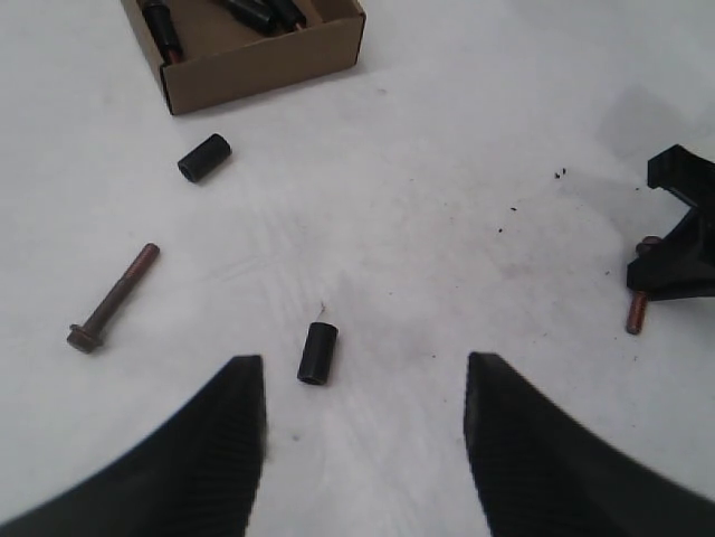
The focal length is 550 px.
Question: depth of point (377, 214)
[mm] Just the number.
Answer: 381

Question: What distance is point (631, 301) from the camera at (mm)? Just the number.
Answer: 380

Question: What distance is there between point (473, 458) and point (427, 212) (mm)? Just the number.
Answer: 285

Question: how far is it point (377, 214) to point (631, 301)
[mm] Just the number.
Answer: 184

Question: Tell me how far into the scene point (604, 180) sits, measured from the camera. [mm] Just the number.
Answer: 424

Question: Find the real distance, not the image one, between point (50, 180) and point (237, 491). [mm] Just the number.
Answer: 325

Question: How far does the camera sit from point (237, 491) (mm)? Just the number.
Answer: 97

